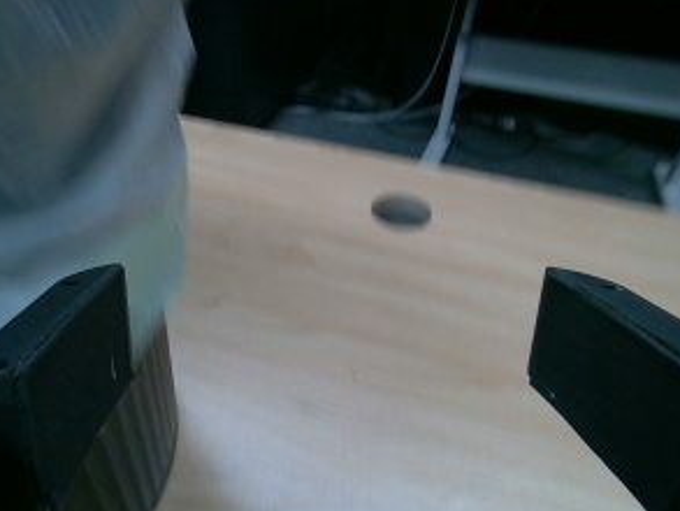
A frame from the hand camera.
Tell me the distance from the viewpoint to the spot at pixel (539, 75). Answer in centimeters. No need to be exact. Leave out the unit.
163
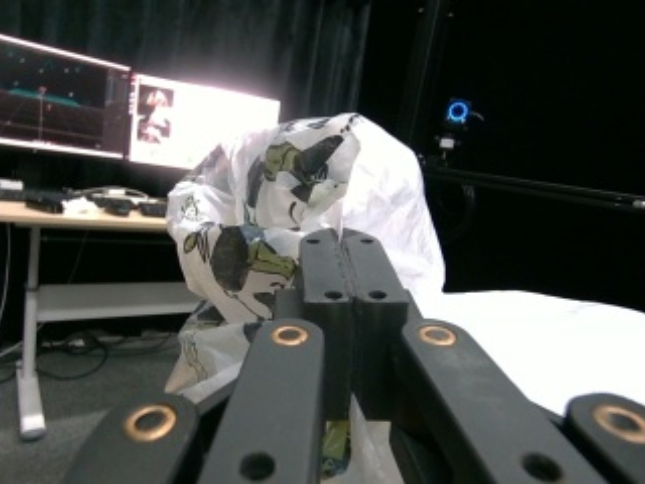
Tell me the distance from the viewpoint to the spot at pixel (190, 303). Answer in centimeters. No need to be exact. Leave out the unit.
190
